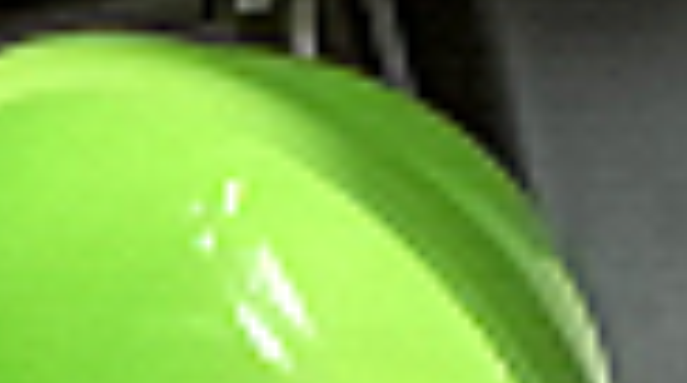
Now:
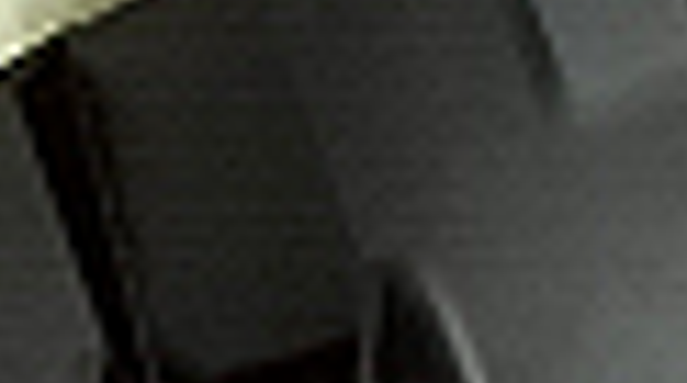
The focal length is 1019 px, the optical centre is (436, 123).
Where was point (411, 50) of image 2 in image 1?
out of view
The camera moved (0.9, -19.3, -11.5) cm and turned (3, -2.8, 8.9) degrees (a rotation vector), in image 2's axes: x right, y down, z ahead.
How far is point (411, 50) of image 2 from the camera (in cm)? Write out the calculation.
Match in image 1: out of view, so can't triangulate
Depth by eye ≈ 51.3 cm
